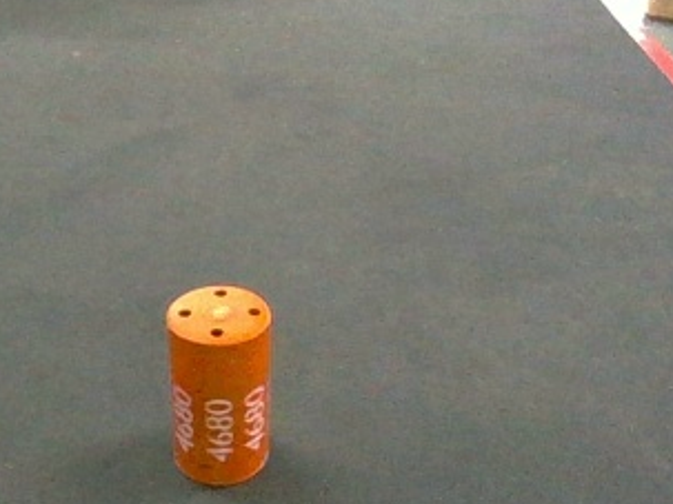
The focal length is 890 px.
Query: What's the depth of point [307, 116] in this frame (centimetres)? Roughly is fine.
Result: 84
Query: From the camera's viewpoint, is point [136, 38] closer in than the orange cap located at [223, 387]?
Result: No.
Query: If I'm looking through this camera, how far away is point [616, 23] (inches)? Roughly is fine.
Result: 46
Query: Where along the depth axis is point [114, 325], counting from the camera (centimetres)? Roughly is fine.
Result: 51
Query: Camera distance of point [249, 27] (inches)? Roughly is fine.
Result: 44
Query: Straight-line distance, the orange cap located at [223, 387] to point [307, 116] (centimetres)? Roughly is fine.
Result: 51
